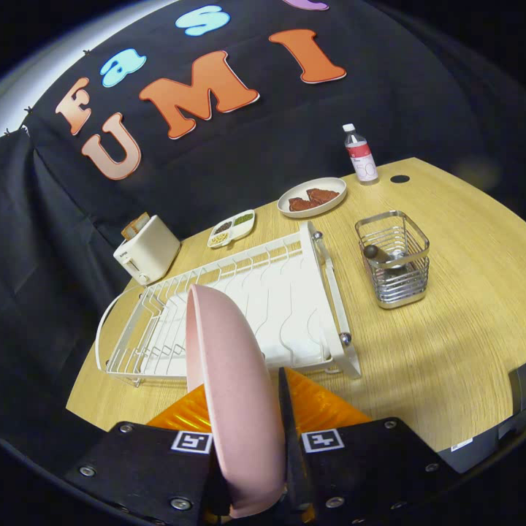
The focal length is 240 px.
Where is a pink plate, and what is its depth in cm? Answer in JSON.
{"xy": [230, 379], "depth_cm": 8.8}
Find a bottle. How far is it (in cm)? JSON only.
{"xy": [361, 153], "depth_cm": 47.8}
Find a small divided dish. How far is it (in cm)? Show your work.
Pixel: (232, 228)
Edge pixels: (207, 241), (256, 218)
Span in pixels = sqrt((256 - 207)^2 + (241 - 218)^2) = 54 px
Real span ≈ 16.1 cm
Distance from the camera = focal length * real span / span in pixels = 240 * 16.1 / 54 = 71.6 cm
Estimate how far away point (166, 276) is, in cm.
68.4
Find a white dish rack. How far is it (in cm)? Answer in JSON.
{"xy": [286, 299], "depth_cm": 36.9}
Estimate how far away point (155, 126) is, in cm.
63.5
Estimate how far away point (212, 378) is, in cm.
8.7
